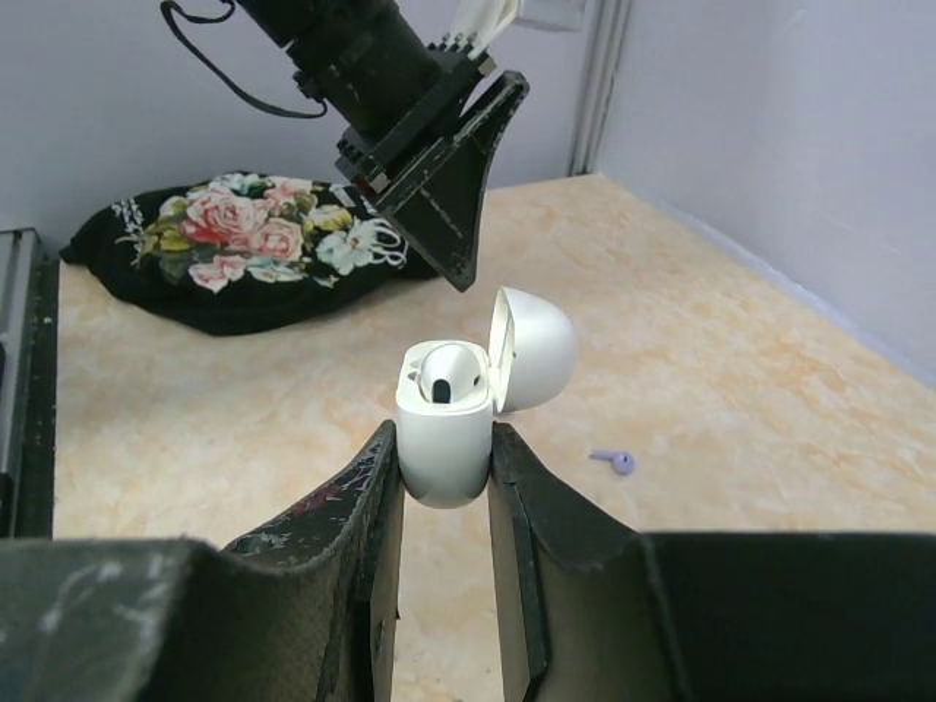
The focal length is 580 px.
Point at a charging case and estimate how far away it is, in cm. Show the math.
Position in the image: (528, 359)
Edges: (402, 475), (541, 299)
Apparent size = √((541 - 402)² + (475 - 299)²) = 224 px
Actual size ≈ 5.0 cm
Depth = focal length × actual size / apparent size = 580 × 5.0 / 224 = 12.9 cm
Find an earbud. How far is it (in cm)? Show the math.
Position in the image: (449, 369)
Edges: (419, 373), (481, 373)
Apparent size = 481 - 419 = 62 px
Actual size ≈ 1.3 cm
Depth = focal length × actual size / apparent size = 580 × 1.3 / 62 = 12.2 cm
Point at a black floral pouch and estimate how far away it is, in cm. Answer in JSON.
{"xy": [231, 255], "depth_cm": 53.9}
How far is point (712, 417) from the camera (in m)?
0.478
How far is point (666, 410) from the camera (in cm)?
48.1
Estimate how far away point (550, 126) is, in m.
0.852
